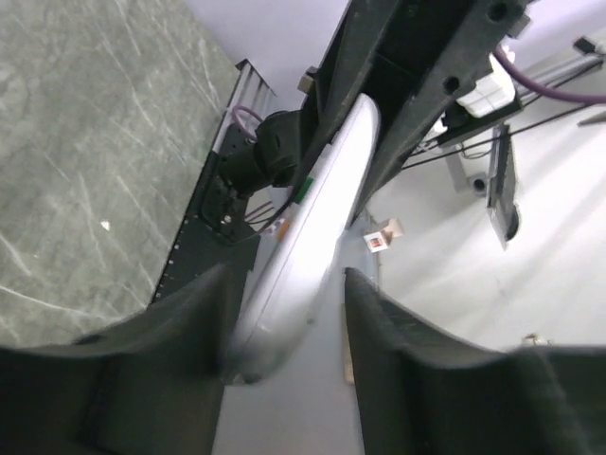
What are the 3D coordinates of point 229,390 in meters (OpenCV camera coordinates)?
(-0.081, 0.179, 0.413)

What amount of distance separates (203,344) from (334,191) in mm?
68

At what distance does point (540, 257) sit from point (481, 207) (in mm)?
279

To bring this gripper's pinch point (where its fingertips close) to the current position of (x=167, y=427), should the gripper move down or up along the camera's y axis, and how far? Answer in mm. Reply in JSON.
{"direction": "down", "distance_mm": 24}

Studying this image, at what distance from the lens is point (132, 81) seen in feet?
1.438

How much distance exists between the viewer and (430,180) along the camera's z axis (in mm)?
1014

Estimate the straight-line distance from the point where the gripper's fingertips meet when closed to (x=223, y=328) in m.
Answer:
0.034

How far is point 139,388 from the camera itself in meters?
0.063

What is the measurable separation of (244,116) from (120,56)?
0.226m

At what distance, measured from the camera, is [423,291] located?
131.7cm

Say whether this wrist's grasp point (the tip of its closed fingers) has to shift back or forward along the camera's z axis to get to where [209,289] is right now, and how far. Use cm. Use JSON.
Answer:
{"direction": "back", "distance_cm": 3.7}

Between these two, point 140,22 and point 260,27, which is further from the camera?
point 260,27

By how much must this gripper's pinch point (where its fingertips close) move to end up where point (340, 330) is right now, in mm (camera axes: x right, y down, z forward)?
(78, 169, 540)

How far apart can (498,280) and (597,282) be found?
0.950ft

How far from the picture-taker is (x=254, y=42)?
0.670 m

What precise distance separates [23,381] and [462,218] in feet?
3.835

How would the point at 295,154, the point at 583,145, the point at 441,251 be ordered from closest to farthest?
1. the point at 295,154
2. the point at 583,145
3. the point at 441,251

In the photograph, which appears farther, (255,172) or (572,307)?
(572,307)

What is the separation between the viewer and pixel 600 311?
4.068ft

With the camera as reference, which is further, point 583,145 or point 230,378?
point 583,145

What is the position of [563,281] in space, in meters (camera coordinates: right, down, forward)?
(0.841, 0.164, 1.176)

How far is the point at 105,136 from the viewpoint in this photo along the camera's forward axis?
382 mm

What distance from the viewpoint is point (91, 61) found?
1.303 feet

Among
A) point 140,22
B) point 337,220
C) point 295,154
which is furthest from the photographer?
point 140,22

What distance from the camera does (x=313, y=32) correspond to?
64.8 cm

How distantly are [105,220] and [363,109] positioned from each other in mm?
289

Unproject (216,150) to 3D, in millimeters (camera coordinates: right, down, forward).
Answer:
(-123, -115, 534)
